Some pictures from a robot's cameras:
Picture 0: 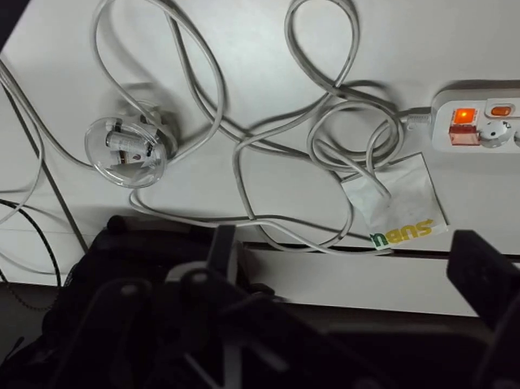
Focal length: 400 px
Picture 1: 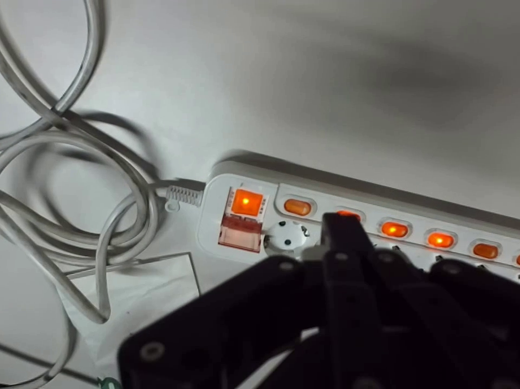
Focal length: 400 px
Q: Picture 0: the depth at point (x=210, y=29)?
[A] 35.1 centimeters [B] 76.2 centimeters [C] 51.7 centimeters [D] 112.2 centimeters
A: [C] 51.7 centimeters
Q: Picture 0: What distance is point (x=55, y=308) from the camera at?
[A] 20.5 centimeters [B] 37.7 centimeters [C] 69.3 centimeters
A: [C] 69.3 centimeters
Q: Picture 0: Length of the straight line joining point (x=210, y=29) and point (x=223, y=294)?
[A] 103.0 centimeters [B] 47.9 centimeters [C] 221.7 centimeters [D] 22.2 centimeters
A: [B] 47.9 centimeters
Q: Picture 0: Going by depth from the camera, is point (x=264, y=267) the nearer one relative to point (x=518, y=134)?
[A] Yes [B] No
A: [B] No
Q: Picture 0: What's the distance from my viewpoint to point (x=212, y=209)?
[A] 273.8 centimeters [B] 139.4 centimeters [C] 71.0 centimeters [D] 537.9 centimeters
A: [C] 71.0 centimeters
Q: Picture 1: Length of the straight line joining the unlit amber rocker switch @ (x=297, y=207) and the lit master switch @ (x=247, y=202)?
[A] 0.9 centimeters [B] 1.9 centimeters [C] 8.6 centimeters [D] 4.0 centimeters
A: [D] 4.0 centimeters
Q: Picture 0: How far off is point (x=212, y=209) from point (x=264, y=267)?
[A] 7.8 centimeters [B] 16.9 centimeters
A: [B] 16.9 centimeters
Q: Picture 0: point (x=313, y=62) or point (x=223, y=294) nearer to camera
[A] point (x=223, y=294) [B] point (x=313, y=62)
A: [A] point (x=223, y=294)
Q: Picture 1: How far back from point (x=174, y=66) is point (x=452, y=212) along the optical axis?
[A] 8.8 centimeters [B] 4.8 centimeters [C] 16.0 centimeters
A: [B] 4.8 centimeters
